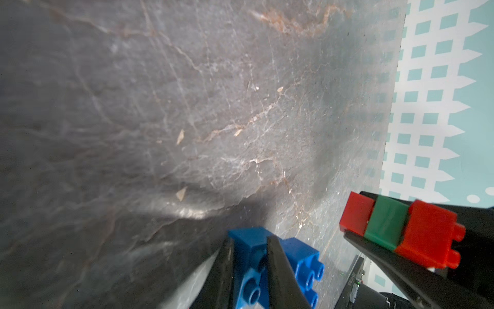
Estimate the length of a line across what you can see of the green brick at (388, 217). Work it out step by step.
Actual size ≈ 3.4 cm
Edge pixels: (379, 244), (395, 200)
Size in pixels = √((395 − 379)² + (244 − 200)²) = 47 px
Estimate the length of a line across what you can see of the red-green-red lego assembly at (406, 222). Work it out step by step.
Actual size ≈ 3.9 cm
Edge pixels: (395, 253), (415, 200)
Size in pixels = √((415 − 395)² + (253 − 200)²) = 57 px
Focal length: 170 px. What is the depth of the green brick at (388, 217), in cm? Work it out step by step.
Distance from the camera = focal length × actual size ÷ size in pixels = 170 × 3.4 ÷ 47 = 12.3 cm
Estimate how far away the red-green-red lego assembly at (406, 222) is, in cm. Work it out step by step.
Distance from the camera = focal length × actual size ÷ size in pixels = 170 × 3.9 ÷ 57 = 11.6 cm
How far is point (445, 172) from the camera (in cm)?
48.9
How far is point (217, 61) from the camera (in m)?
0.08
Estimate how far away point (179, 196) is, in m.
0.08
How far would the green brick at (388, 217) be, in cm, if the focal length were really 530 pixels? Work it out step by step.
Distance from the camera = focal length × actual size ÷ size in pixels = 530 × 3.4 ÷ 47 = 38.3 cm
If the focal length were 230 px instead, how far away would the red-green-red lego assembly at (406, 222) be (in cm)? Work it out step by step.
Distance from the camera = focal length × actual size ÷ size in pixels = 230 × 3.9 ÷ 57 = 15.7 cm
